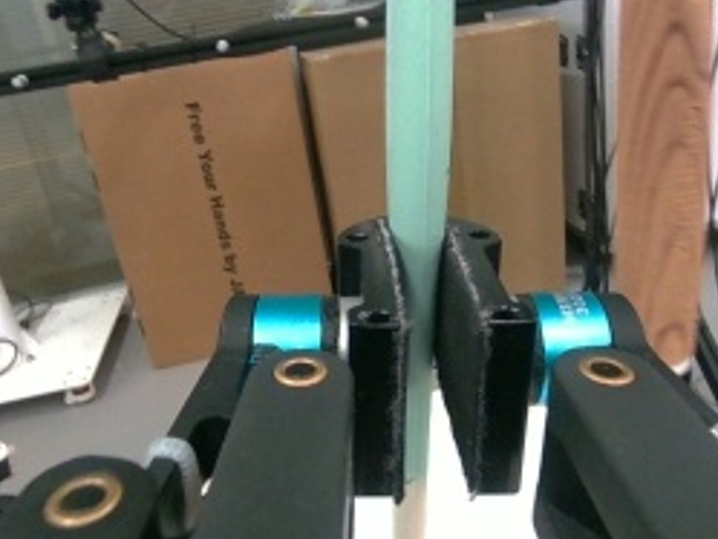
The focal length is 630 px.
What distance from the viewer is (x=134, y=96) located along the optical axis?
1718 millimetres

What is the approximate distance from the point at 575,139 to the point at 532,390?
7.080 feet

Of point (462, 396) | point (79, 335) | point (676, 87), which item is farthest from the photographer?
point (79, 335)

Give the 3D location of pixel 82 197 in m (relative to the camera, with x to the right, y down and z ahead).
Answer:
(-1.130, -0.295, 2.526)

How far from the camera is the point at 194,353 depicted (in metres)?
2.059

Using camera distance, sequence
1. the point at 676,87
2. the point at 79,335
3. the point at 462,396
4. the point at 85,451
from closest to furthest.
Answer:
the point at 462,396 < the point at 676,87 < the point at 85,451 < the point at 79,335

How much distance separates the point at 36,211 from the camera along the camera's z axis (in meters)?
2.499

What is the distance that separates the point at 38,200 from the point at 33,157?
177mm

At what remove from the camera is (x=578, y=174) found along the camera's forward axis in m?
2.132

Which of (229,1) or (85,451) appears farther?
(229,1)

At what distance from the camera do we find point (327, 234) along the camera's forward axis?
202.6 cm

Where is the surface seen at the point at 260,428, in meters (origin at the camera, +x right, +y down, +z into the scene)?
(-0.010, 0.015, 0.061)

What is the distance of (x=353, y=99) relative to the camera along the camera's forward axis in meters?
1.769

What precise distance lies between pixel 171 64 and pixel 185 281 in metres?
0.990

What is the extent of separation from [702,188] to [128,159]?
1.820 metres

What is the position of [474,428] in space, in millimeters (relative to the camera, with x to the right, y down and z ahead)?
(15, 21, 85)

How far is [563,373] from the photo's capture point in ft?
0.232

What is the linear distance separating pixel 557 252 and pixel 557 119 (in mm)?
440

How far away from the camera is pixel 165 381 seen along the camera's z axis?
1999mm

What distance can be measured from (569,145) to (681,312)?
6.787 ft

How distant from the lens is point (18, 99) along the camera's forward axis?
2.327 meters

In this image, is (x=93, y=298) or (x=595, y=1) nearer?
(x=595, y=1)

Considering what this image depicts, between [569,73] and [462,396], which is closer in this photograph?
[462,396]
